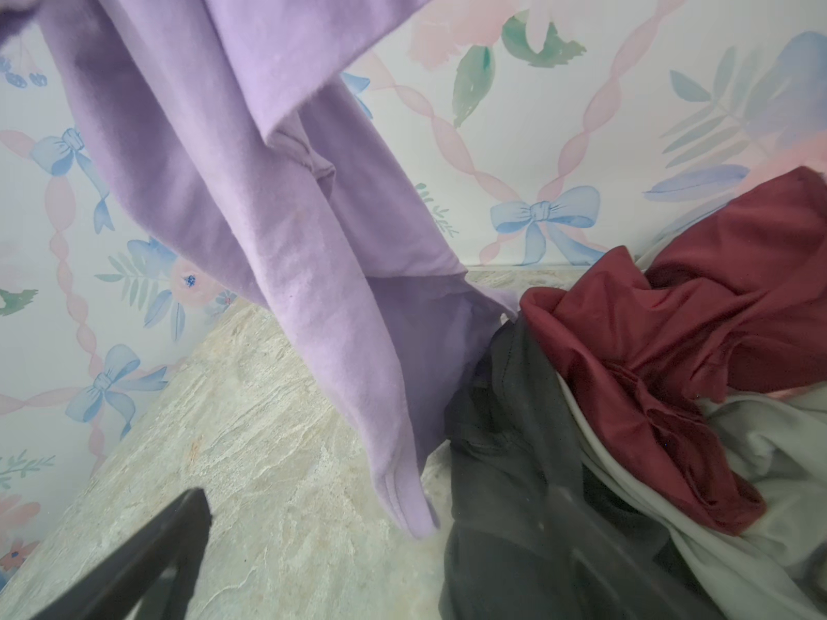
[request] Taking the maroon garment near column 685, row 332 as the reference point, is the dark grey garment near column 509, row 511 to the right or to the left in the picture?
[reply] left
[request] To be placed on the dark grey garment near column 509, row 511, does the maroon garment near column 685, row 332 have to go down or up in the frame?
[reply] down
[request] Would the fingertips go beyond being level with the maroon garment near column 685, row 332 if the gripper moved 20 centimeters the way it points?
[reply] yep
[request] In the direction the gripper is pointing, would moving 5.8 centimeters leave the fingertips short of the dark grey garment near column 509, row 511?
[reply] yep
